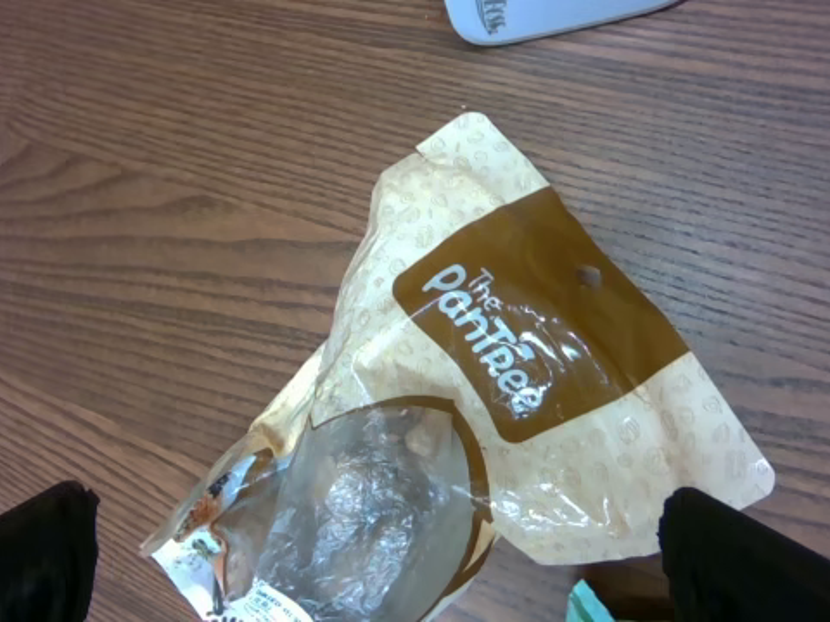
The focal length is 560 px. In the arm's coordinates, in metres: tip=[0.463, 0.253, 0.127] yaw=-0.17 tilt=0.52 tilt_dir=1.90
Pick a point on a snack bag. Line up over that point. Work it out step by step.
Snack bag: pixel (504, 408)
Where the gripper would land: (465, 426)
Error right in the picture ≈ 0.012 m
Error up in the picture ≈ 0.006 m
Picture right, in the arm's axes = (cos(yaw), sin(yaw)) = (cos(-0.17), sin(-0.17)) = (0.986, -0.169)
Picture up, in the arm's axes = (-sin(yaw), cos(yaw)) = (0.169, 0.986)
Move = error right · picture right + error up · picture up = 0.012 · (0.986, -0.169) + 0.006 · (0.169, 0.986) = (0.013, 0.004) m
Target = tip + move = (0.463, 0.253) + (0.013, 0.004) = (0.476, 0.257) m
Length of the move = √(0.013² + 0.004²) = 0.014 m
Lined up already (within 0.02 m)? 0.014 < 0.02, so yes
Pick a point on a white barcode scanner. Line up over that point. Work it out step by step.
White barcode scanner: pixel (504, 28)
Where the gripper would land: (465, 426)
Error right in the picture ≈ 0.010 m
Error up in the picture ≈ 0.144 m
Picture right, in the arm's axes = (cos(yaw), sin(yaw)) = (cos(-0.17), sin(-0.17)) = (0.986, -0.169)
Picture up, in the arm's axes = (-sin(yaw), cos(yaw)) = (0.169, 0.986)
Move = error right · picture right + error up · picture up = 0.010 · (0.986, -0.169) + 0.144 · (0.169, 0.986) = (0.034, 0.140) m
Target = tip + move = (0.463, 0.253) + (0.034, 0.140) = (0.497, 0.393) m
Length of the move = √(0.034² + 0.140²) = 0.144 m
Lined up already (within 0.02 m)? 0.144 ≥ 0.02, so no
